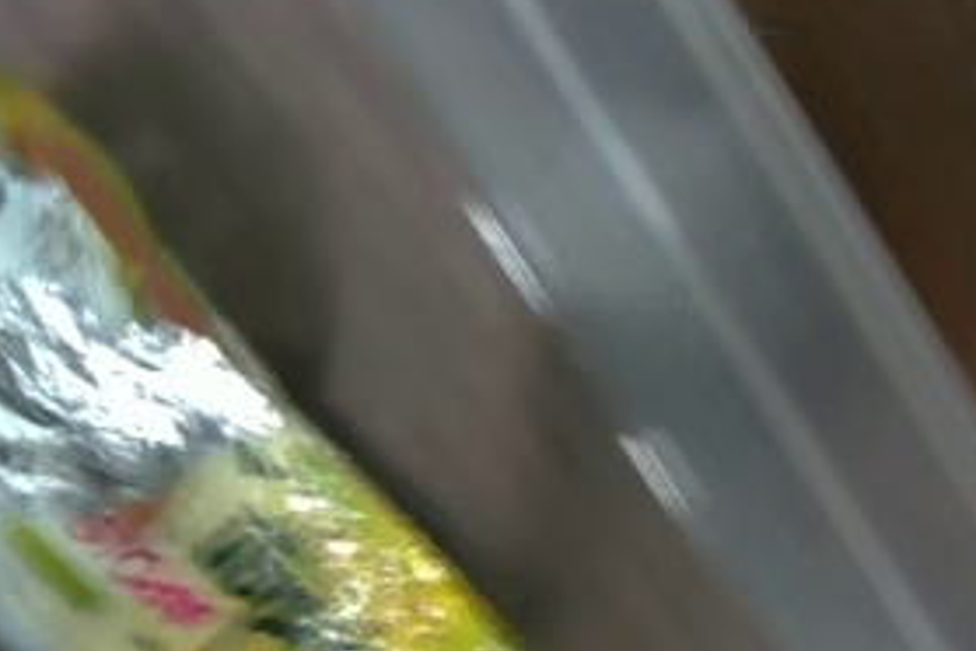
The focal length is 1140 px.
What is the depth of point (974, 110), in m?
0.23
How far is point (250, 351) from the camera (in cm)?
19.5
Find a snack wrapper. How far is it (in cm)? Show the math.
Position in the image: (239, 593)
Opposite edges: (1, 565), (240, 344)
Apparent size = √((240 − 1)² + (565 − 344)²) = 326 px
Actual size ≈ 4.8 cm
Distance = focal length × actual size / apparent size = 1140 × 4.8 / 326 = 16.8 cm
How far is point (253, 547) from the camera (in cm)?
17.8
